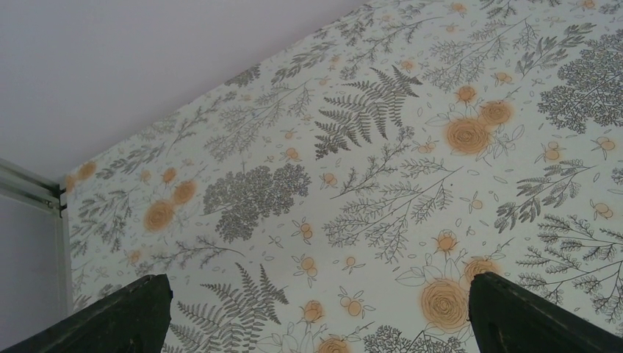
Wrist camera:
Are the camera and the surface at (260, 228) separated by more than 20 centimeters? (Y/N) Y
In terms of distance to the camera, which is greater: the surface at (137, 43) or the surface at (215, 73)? the surface at (215, 73)
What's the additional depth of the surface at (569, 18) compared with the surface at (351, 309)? 8.4 centimeters
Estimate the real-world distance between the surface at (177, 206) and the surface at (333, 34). 31.4 centimeters
